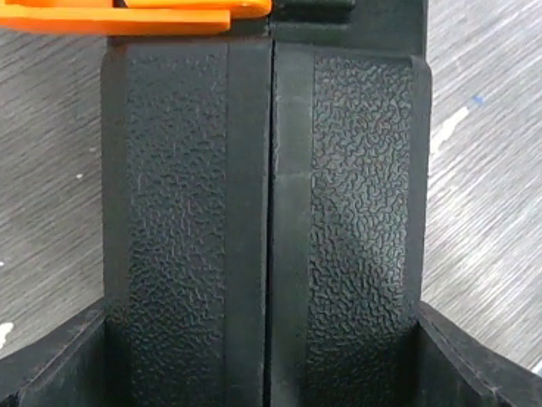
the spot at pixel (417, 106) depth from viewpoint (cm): 11
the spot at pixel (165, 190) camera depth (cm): 11
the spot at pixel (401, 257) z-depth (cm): 12
